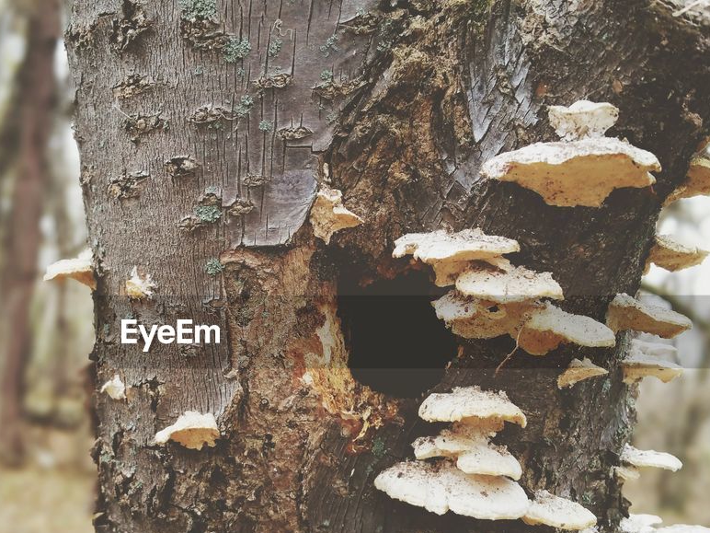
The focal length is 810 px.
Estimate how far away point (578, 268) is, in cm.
39.5
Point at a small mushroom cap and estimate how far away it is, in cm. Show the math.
Location: (575, 168)
Opposite edges: (483, 171), (659, 168)
Size in pixels = sqrt((659 - 483)^2 + (171 - 168)^2) = 176 px
Real size ≈ 7.8 cm
Distance = focal length * real size / size in pixels = 810 * 7.8 / 176 = 35.9 cm
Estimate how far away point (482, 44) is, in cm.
39.3
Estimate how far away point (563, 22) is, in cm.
36.6
